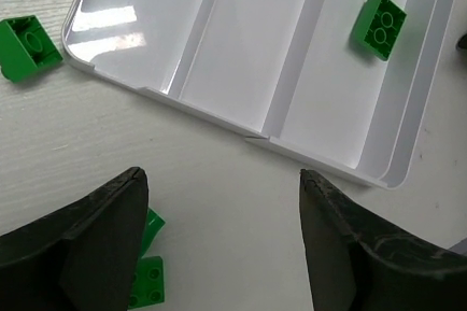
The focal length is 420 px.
A vertical line starts at the photo's centre and slides sideways. To cross the green brick at <378, 25> before reaching a side edge, which way should it slide, left or right?
[a] right
[b] left
a
If the green lego at <16, 41> is tapped gently on its right side as the camera sees it, so it shifts a bit, are the green brick at <378, 25> and the green lego at <16, 41> further apart or closer together afterwards?
[a] further apart
[b] closer together
a
Should a planner that only sees the right half of the picture be able to grasp the green lego at <16, 41>?
[a] no
[b] yes
a
Under the convention that brightness falls off with distance from the lens in a depth image, which object shows up more brightly, the green lego at <16, 41> or the green brick at <378, 25>?
[a] the green lego
[b] the green brick
a
